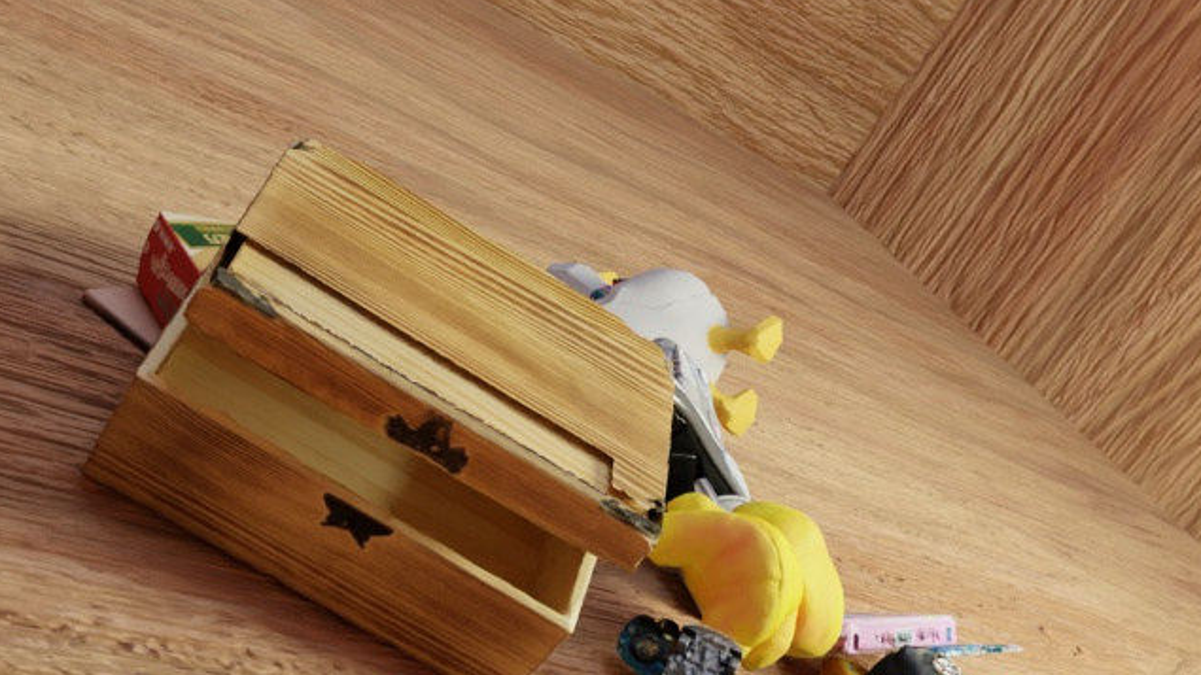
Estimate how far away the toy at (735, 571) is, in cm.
121.5
